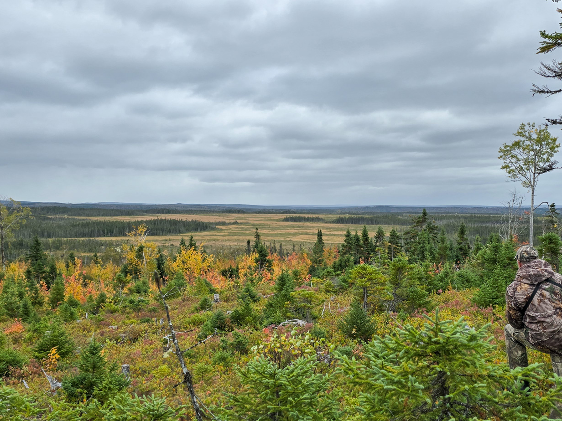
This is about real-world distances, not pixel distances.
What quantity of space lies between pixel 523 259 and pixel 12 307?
25.0 metres

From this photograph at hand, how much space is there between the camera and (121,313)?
2023 centimetres

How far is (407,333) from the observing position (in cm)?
311

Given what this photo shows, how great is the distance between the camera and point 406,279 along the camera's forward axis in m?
15.2

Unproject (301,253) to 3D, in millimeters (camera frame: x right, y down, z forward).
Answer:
(3932, 9030, 71389)

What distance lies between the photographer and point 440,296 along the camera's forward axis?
60.7ft

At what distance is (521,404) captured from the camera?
3.14m

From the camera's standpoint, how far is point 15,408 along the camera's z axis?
3824 millimetres

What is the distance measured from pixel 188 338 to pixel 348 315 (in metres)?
7.39

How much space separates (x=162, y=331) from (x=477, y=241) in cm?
4341

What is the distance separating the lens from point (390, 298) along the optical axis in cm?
1516

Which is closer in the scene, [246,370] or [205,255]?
[246,370]

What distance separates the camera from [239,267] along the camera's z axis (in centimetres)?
4974

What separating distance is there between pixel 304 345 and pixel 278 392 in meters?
4.47

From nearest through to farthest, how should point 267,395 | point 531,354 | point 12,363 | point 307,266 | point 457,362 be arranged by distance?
point 457,362, point 267,395, point 531,354, point 12,363, point 307,266

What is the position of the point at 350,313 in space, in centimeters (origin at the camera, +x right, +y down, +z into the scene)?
(227, 346, 1149)

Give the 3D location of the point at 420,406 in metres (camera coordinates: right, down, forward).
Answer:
(1.28, 1.83, 3.24)

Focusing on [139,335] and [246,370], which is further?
[139,335]

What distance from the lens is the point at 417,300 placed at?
573 inches

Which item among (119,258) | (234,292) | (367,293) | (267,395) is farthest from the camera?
(119,258)

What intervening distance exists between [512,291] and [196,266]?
35.6 m

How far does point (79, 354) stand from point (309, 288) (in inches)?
518

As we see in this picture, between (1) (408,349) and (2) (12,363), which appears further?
(2) (12,363)
